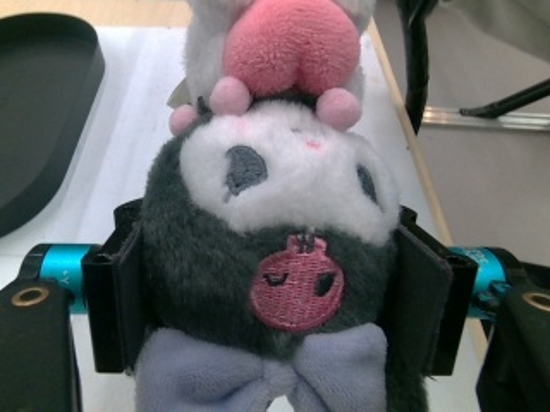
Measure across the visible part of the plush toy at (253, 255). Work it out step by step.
Physical size ≈ 4.6 cm
Endpoints: (146, 255), (394, 255)
Size in pixels = 394 - 146 = 248 px
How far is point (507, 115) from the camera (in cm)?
130.0
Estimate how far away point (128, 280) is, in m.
0.07
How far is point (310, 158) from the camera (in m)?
0.06
